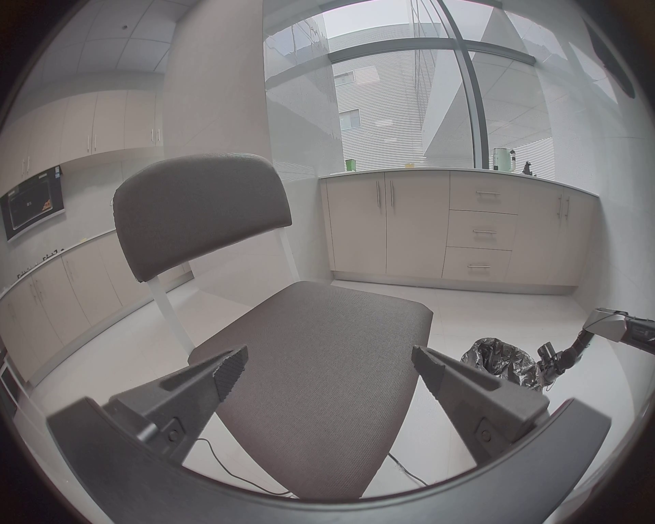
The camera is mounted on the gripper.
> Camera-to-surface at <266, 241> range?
about 86.0 cm
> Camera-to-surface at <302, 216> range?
about 94.9 cm
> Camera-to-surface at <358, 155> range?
about 143.9 cm
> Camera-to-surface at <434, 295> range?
about 105.6 cm
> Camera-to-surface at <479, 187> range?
about 73.8 cm
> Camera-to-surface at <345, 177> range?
about 103.0 cm
